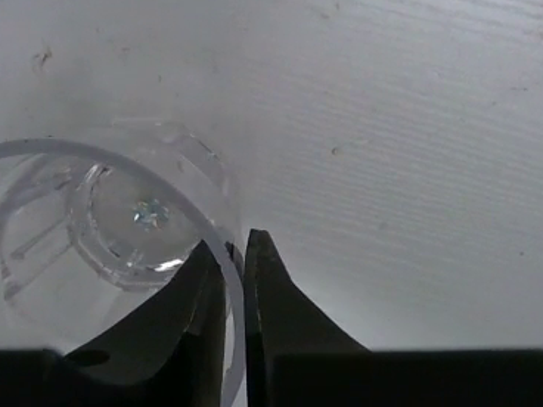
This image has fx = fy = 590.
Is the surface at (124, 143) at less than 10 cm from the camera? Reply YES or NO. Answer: NO
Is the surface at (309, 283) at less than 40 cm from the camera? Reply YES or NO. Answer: YES
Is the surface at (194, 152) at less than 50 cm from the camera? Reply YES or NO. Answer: YES
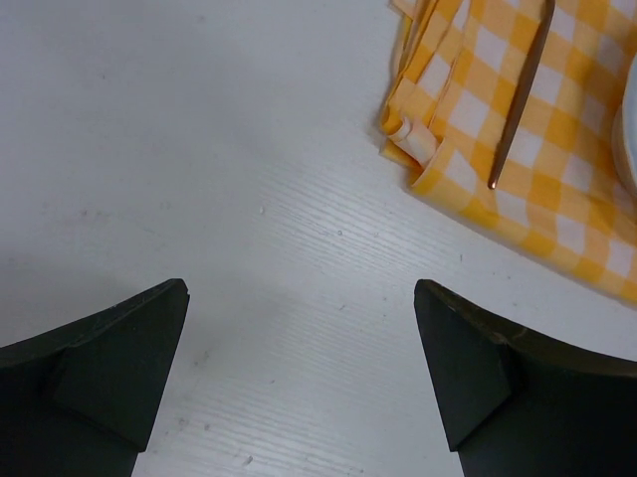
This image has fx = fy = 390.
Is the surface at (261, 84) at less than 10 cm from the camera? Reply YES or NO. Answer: NO
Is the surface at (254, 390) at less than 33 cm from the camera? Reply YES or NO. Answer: YES
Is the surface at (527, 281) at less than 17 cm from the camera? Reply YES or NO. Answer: NO
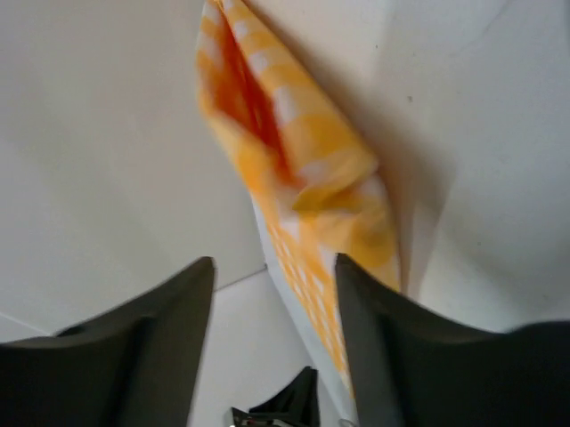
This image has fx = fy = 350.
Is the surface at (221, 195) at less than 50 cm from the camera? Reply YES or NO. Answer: NO
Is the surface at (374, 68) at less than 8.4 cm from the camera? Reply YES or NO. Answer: NO
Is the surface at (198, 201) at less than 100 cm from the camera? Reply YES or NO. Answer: YES
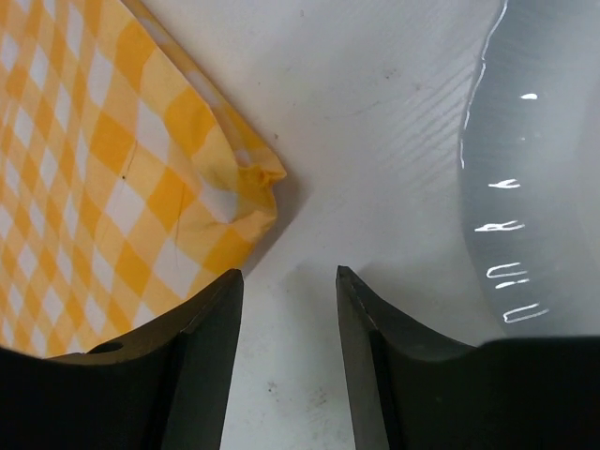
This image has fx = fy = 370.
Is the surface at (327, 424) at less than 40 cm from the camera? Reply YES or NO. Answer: YES
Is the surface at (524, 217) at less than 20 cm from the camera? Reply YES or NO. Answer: YES
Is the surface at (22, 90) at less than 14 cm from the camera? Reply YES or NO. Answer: NO
